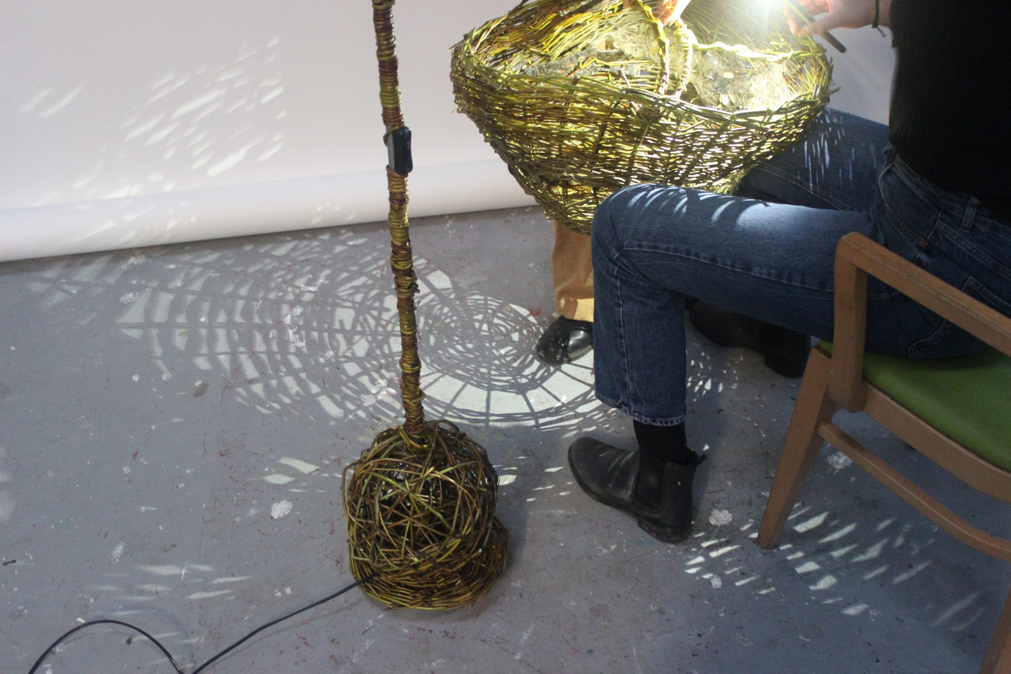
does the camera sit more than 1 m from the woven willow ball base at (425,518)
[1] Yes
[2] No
[1] Yes
